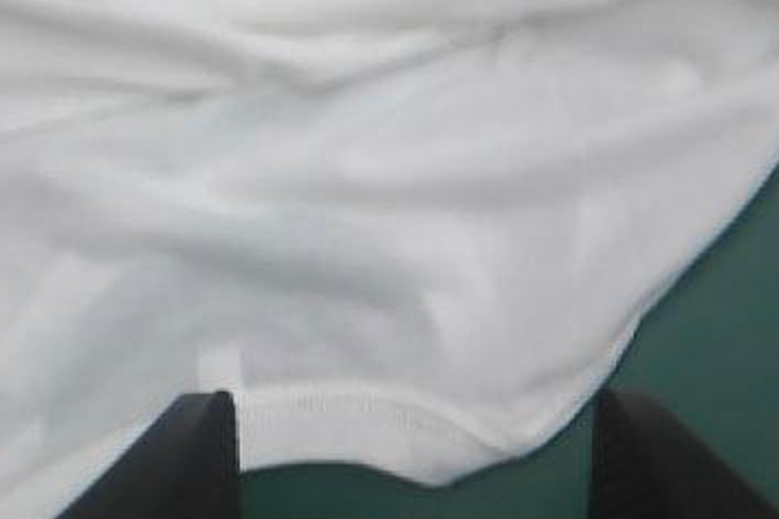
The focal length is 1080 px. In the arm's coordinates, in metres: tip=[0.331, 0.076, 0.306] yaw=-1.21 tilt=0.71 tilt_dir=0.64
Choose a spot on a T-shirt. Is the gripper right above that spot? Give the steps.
T-shirt: at (243, 102)
Where the gripper would land: (554, 515)
Error right in the image ≈ -0.107 m
Error up in the image ≈ 0.139 m
Image right, in the arm's axes = (cos(yaw), sin(yaw)) = (cos(-1.21), sin(-1.21)) = (0.353, -0.936)
Image up, in the arm's axes = (-sin(yaw), cos(yaw)) = (0.936, 0.353)
Move = error right * image right + error up * image up = -0.107 * (0.353, -0.936) + 0.139 * (0.936, 0.353) = (0.092, 0.149) m
Goal = tip + move = (0.331, 0.076) + (0.092, 0.149) = (0.423, 0.225) m
Distance to move = sqrt(0.092^2 + 0.149^2) = 0.175 m
Lined up (within 0.02 m)? 0.175 >= 0.02, so no
